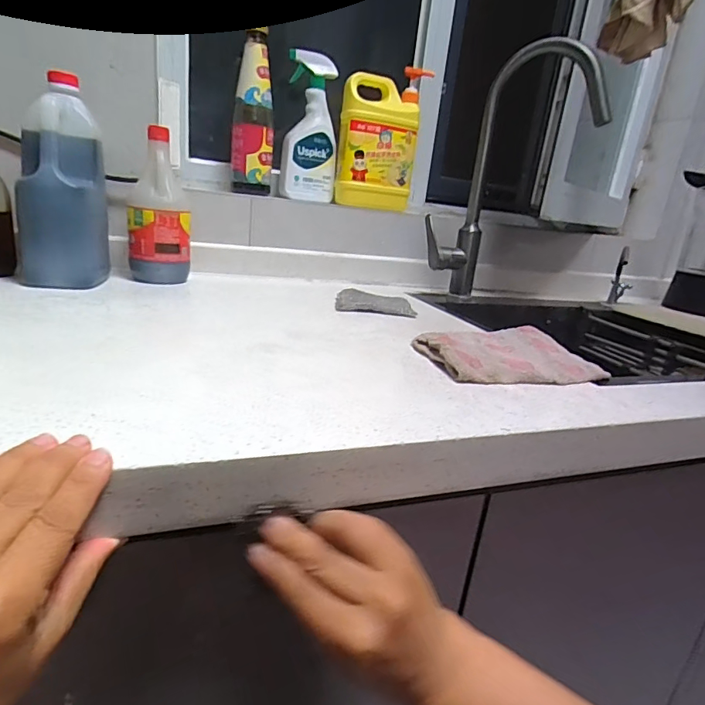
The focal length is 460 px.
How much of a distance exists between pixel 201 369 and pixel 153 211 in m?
0.371

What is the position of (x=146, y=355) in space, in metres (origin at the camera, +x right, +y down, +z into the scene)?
(-0.184, 0.003, 0.414)

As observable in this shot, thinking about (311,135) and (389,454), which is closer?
(389,454)

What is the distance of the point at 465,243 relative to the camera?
0.851 m

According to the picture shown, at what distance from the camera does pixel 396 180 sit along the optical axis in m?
0.897

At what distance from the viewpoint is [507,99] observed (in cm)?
85.4

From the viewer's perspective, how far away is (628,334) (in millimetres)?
865

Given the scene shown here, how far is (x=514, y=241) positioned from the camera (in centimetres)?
127.6

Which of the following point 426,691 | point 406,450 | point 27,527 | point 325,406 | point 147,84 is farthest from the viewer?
point 147,84

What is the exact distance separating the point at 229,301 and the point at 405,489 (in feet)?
1.385

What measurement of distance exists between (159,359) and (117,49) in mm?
562

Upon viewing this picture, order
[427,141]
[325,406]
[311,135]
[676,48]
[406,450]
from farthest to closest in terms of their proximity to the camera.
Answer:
[676,48] → [427,141] → [311,135] → [325,406] → [406,450]

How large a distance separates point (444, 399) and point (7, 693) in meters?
0.316

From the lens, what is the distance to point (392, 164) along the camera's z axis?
34.61 inches

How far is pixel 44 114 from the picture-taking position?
0.554 meters

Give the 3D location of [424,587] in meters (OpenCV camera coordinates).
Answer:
(0.044, 0.144, 0.284)

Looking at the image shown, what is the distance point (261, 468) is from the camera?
0.918ft

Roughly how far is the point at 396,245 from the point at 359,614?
78.1 centimetres

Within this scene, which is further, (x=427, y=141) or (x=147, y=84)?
(x=427, y=141)

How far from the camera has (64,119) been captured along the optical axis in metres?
0.575

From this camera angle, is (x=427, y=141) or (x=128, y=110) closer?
(x=128, y=110)

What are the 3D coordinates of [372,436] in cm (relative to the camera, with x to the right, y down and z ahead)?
(1.4, 5.7, 31.6)

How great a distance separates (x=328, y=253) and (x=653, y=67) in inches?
37.55
